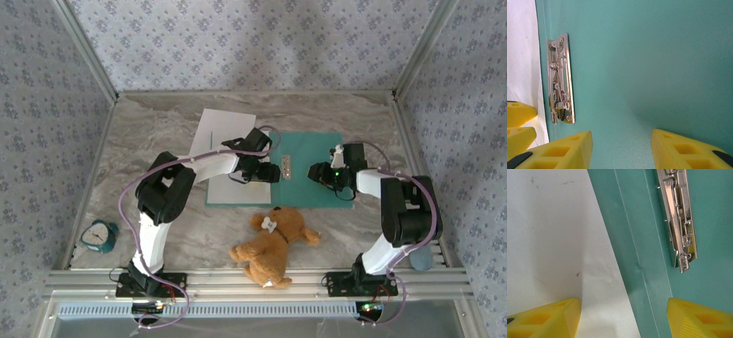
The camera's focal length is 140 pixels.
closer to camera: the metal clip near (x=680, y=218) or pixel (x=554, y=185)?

Pixel (x=554, y=185).

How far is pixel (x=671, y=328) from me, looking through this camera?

0.086 m.

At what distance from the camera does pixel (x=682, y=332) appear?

0.071 m.

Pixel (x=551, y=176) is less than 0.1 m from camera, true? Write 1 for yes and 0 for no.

1

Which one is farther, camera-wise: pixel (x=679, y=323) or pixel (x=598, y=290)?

Pixel (x=598, y=290).

